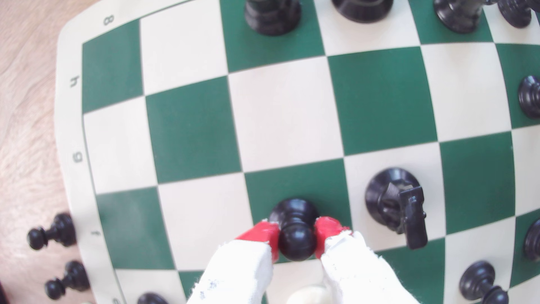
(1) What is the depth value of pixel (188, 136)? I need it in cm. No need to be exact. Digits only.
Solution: 13
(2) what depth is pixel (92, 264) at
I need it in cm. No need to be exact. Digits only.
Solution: 14
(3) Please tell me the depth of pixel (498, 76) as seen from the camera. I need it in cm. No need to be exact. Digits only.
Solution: 11
